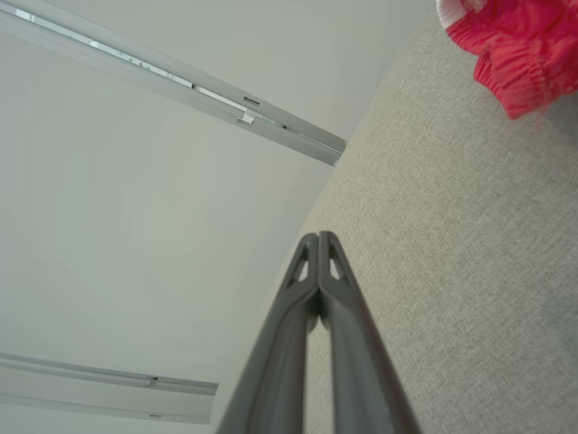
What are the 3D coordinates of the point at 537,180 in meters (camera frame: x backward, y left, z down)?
(-0.135, -0.119, -0.017)

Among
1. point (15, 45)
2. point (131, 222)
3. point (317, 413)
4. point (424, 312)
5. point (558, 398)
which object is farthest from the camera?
point (131, 222)

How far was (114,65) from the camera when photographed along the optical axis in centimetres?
56.7

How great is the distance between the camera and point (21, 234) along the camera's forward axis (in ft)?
2.341

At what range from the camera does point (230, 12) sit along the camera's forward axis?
0.547 m

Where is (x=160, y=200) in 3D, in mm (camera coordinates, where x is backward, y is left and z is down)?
(-712, 294, -37)

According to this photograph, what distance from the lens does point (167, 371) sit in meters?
0.980

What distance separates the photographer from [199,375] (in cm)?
101.9

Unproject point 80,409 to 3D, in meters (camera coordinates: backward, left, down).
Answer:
(-0.972, 0.667, 0.616)

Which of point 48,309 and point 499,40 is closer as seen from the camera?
point 499,40

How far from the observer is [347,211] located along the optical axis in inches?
11.94

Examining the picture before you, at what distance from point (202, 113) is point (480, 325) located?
62.1cm

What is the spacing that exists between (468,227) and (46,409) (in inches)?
50.84

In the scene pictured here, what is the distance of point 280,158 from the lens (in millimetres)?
691

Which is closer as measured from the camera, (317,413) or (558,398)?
(558,398)

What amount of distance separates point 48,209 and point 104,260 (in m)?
0.166

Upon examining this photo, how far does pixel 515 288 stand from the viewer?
132 millimetres

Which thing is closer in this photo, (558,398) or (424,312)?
(558,398)

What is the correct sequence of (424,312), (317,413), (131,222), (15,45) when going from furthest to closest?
1. (131,222)
2. (15,45)
3. (317,413)
4. (424,312)

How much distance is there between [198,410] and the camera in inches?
41.63

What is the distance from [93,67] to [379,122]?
56.0 centimetres

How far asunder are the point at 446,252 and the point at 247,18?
0.567 meters

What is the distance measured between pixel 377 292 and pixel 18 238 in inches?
33.61
